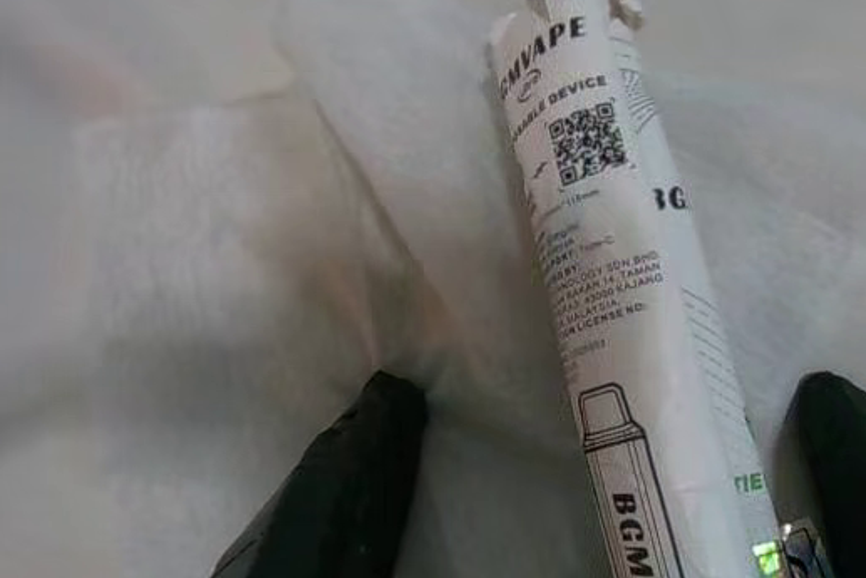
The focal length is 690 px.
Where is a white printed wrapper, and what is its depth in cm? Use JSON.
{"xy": [667, 439], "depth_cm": 7.6}
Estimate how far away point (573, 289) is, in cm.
8.4
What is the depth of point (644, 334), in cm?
8.1
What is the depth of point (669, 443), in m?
0.076
